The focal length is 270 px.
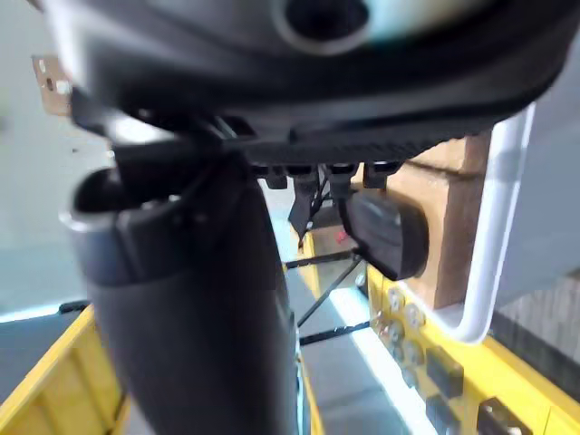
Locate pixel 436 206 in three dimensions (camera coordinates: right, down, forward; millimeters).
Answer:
(205, -24, 402)

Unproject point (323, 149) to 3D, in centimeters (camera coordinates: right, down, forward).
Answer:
(0.7, -1.9, 7.2)

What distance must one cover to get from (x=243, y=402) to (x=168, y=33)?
7.9 centimetres

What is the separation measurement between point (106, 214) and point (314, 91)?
44 mm

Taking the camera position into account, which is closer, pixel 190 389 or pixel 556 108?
pixel 190 389

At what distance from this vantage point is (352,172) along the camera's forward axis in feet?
0.476

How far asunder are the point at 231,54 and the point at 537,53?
0.183ft

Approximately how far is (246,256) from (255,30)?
0.044 m

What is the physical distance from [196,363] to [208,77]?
0.187 ft

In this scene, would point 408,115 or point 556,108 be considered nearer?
point 408,115

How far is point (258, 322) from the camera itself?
2.67 inches

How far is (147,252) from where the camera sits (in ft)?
0.157

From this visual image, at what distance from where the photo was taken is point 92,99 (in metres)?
0.052

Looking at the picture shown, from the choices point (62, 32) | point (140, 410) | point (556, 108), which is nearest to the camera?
point (62, 32)

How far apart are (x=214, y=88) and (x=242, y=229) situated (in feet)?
0.096

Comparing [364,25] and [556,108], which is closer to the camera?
[364,25]

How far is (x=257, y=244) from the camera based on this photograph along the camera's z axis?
68 millimetres

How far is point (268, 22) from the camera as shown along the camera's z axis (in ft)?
0.146

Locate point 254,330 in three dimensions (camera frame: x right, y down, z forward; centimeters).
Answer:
(-1.0, 2.6, 6.7)

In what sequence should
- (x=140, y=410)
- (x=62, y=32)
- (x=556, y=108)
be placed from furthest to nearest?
(x=556, y=108) → (x=140, y=410) → (x=62, y=32)

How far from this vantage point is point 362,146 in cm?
6.9

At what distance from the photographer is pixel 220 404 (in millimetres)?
64

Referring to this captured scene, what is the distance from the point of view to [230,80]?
0.050 m
